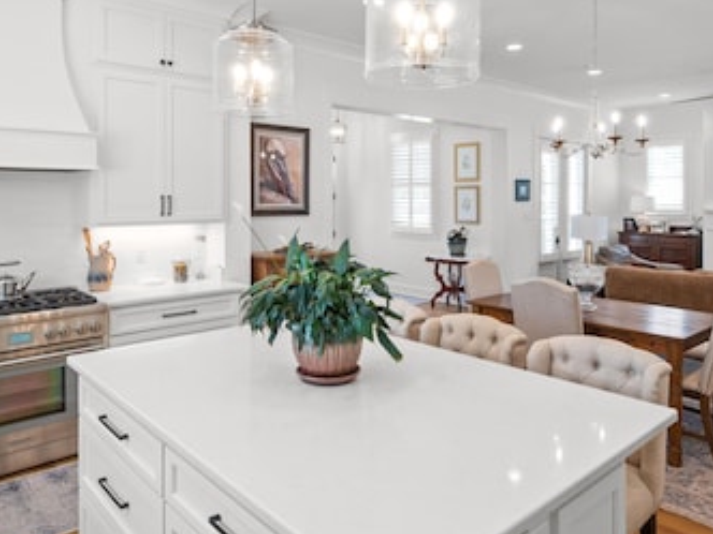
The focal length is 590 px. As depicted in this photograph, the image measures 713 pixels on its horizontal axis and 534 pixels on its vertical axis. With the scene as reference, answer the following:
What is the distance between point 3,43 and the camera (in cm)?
321

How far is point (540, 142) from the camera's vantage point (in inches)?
316

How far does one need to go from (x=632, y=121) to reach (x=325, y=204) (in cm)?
681

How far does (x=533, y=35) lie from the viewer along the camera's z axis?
508 cm

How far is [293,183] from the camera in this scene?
16.5ft

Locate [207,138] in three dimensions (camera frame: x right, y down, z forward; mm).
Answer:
(-1074, -944, 4139)

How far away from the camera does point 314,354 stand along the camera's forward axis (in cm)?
184

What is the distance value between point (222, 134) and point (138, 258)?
107 centimetres

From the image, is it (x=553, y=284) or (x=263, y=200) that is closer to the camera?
(x=553, y=284)

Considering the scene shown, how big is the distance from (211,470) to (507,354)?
4.43 ft

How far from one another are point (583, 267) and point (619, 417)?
2551mm

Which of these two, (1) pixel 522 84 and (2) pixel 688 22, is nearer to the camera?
(2) pixel 688 22

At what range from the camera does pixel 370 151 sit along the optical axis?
9215 millimetres

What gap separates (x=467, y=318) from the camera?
8.34 feet

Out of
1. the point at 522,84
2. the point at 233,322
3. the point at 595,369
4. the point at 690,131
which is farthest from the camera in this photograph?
the point at 690,131

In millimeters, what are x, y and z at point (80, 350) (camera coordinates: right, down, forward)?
(-1572, 455, 3433)

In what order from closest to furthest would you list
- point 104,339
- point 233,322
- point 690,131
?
1. point 104,339
2. point 233,322
3. point 690,131

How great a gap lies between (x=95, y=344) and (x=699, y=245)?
8407 millimetres

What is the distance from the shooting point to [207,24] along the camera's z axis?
403 centimetres

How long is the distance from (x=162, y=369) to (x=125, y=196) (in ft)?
6.86

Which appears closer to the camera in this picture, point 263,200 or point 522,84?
point 263,200

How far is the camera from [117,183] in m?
3.76

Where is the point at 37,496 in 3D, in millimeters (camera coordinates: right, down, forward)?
(-1635, 1152, 3188)
